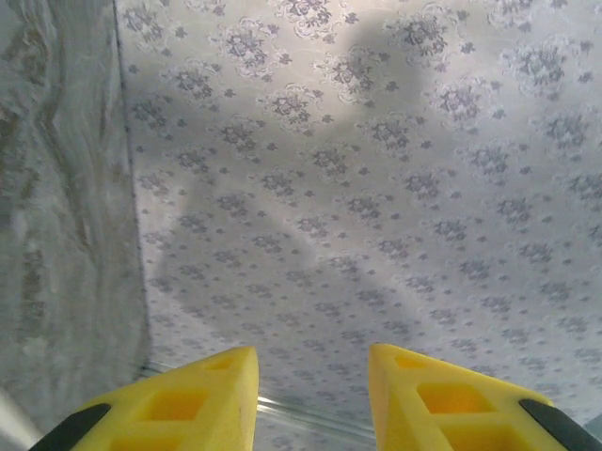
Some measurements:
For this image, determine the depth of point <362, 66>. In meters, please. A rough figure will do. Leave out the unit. 0.42
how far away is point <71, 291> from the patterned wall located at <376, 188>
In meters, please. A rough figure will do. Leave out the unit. 0.44
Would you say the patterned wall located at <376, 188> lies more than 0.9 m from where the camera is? No.
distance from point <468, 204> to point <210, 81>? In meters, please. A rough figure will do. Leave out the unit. 0.38
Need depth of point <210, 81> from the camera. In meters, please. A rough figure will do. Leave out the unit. 0.47
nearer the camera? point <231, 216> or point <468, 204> point <468, 204>
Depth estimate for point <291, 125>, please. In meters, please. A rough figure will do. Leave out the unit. 0.48
